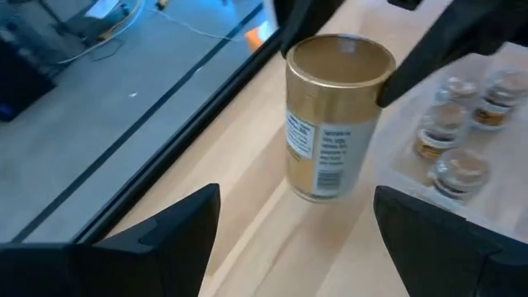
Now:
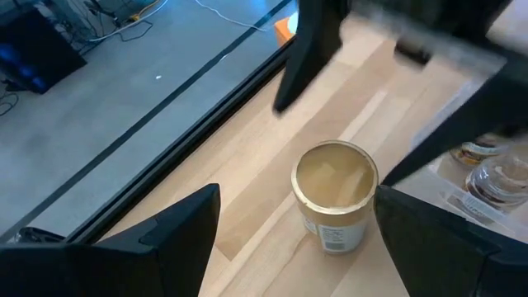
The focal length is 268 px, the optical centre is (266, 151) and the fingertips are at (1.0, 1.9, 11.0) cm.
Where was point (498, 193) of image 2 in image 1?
[456, 184]
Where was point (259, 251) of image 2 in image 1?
[240, 263]
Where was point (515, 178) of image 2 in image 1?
[468, 169]
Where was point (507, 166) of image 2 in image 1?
[461, 158]
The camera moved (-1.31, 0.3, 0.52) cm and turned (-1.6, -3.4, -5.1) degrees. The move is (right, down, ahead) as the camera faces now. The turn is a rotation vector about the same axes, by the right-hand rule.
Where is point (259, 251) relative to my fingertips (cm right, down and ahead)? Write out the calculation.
Match in image 1: (240, 263)
Lens distortion: small
With the camera's turn undone = (240, 263) rotated by (1.6, 3.4, 5.1) degrees = (247, 252)
Disparity in x = 247 − 259 = -12 px
Pixels from centre = 247 − 266 = -19 px
Depth = (focal length × move right − pixels from centre × move ahead) / disparity = (268 × (-1.31) − (-19) × 0.52) / (-12) = (-351.08 − (-9.88)) / (-12) = -341.2 / (-12) = 28.4 cm
Right of the camera = (x − centre x) × depth / focal length = (259 − 266) × 28.4 / 268 = -0.7 cm
Down from the camera = (y − centre y) × depth / focal length = (251 − 151) × 28.4 / 268 = 10.6 cm
Offset = (right, down, depth) − fingertips = (-0.7, 10.6, 28.4) − (1.0, 1.9, 11.0) = (-1.7, 8.7, 17.4) cm
Would the fingertips close on that exact spot? no
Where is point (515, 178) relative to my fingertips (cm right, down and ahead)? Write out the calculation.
Match in image 1: (468, 169)
Lens distortion: small
With the camera's turn undone = (468, 169) rotated by (1.6, 3.4, 5.1) degrees = (491, 182)
Disparity in x = 491 − 515 = -24 px
Pixels from centre = 491 − 266 = 225 px
Depth = (focal length × move right − pixels from centre × move ahead) / disparity = (268 × (-1.31) − 225 × 0.52) / (-24) = (-351.08 − 117) / (-24) = -468.08 / (-24) = 19.5 cm
Right of the camera ≈ 18.4 cm
Down from the camera ≈ 2.0 cm
Offset = (right, down, depth) − fingertips = (18.4, 2.0, 19.5) − (1.0, 1.9, 11.0) = (17.4, 0.1, 8.5) cm
Would the fingertips close on that exact spot? no
